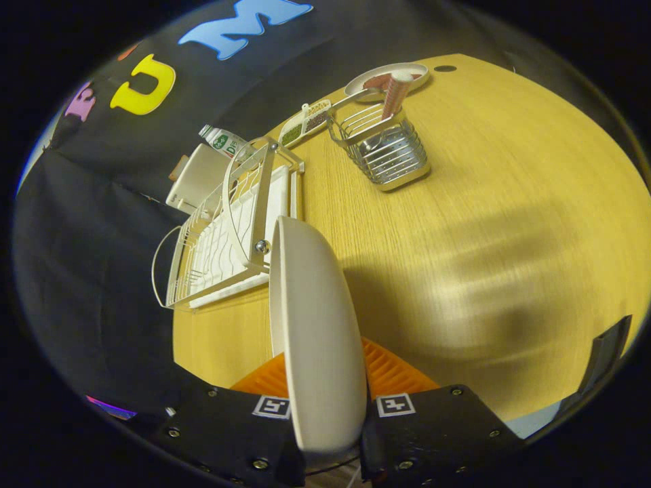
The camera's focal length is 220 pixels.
Estimate how far the bottle seen at (x=224, y=141) lies from the flat white board seen at (x=198, y=177) in the physical scene.
a) 59.5 centimetres
b) 34.9 centimetres
c) 20.5 centimetres
d) 12.0 centimetres
=> d
Which is the more faraway one, the plate seen at (x=314, y=325) or the flat white board seen at (x=198, y=177)?
a) the plate
b) the flat white board
=> b
how far away is the narrow tray seen at (x=306, y=123) from the camera in this shot
a) 44.3 centimetres
b) 27.9 centimetres
c) 111.4 centimetres
d) 70.2 centimetres
=> a
